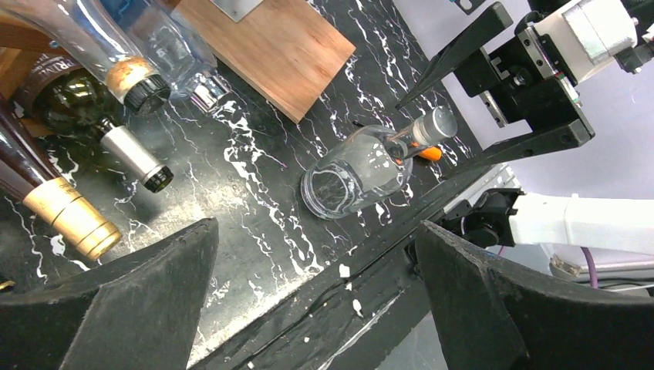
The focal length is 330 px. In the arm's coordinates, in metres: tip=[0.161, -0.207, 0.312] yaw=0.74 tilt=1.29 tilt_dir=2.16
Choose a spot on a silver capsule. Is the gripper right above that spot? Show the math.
Silver capsule: at (127, 149)
Where the gripper would land: (199, 283)
Gap right in the picture ≈ -0.097 m
Gap up in the picture ≈ 0.112 m
Picture right, in the arm's axes = (cos(yaw), sin(yaw)) = (cos(0.74), sin(0.74)) = (0.738, 0.674)
Picture up, in the arm's axes = (-sin(yaw), cos(yaw)) = (-0.674, 0.738)
Move = gap right · picture right + gap up · picture up = -0.097 · (0.738, 0.674) + 0.112 · (-0.674, 0.738) = (-0.147, 0.017) m
Goal = tip + move = (0.161, -0.207) + (-0.147, 0.017) = (0.014, -0.190) m
Length of the move = √((-0.147)² + 0.017²) = 0.148 m
Lined up (within 0.02 m)? 0.148 ≥ 0.02, so no
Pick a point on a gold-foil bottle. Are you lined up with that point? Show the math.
Gold-foil bottle: at (62, 208)
Where the gripper would land: (199, 283)
Gap right in the picture ≈ -0.123 m
Gap up in the picture ≈ 0.034 m
Picture right, in the arm's axes = (cos(yaw), sin(yaw)) = (cos(0.74), sin(0.74)) = (0.738, 0.674)
Picture up, in the arm's axes = (-sin(yaw), cos(yaw)) = (-0.674, 0.738)
Move = gap right · picture right + gap up · picture up = -0.123 · (0.738, 0.674) + 0.034 · (-0.674, 0.738) = (-0.114, -0.058) m
Goal = tip + move = (0.161, -0.207) + (-0.114, -0.058) = (0.047, -0.265) m
Length of the move = √((-0.114)² + (-0.058)²) = 0.128 m
Lined up (within 0.02 m)? 0.128 ≥ 0.02, so no
